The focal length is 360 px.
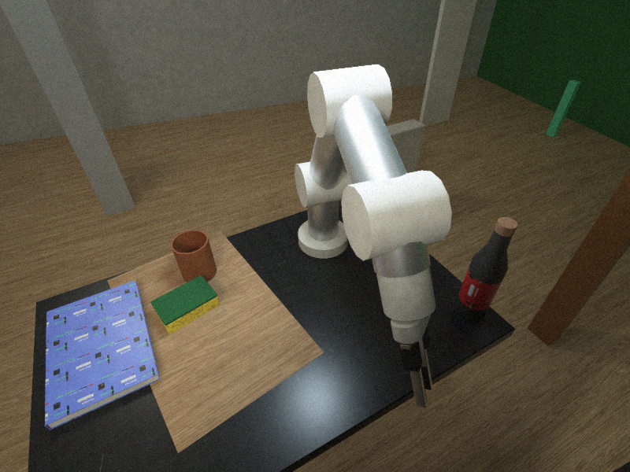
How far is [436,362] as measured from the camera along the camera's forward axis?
2.128ft

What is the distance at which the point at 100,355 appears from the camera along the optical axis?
2.132 ft

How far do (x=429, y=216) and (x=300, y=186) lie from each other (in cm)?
40.2

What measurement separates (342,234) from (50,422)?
639mm

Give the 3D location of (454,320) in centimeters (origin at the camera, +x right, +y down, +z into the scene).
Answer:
(27.8, 16.8, 71.5)

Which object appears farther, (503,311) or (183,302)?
(503,311)

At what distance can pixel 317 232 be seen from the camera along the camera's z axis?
831mm

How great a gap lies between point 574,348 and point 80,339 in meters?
1.846

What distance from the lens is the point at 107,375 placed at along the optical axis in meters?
0.620

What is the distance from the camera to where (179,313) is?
0.696m

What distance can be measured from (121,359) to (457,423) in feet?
4.038

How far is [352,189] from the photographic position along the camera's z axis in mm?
425

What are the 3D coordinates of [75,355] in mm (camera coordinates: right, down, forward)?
(-434, 216, 651)

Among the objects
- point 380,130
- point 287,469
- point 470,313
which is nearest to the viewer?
point 380,130

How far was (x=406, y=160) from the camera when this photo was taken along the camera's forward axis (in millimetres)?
2022

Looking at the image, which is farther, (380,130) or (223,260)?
(223,260)

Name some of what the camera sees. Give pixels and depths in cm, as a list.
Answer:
- mug (194,259): 74.8 cm
- bottle (485,274): 62.4 cm
- sponge (185,304): 71.3 cm
- book (96,353): 65.2 cm

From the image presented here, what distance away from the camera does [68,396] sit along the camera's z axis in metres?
0.593
